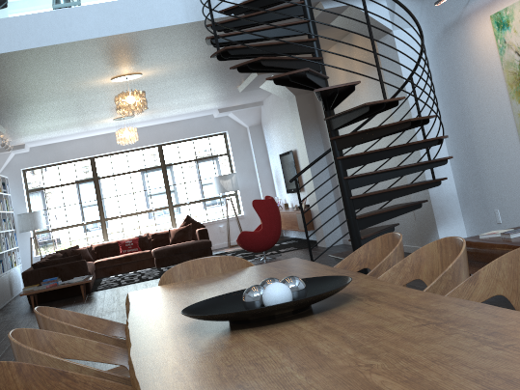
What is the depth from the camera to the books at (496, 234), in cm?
672.2
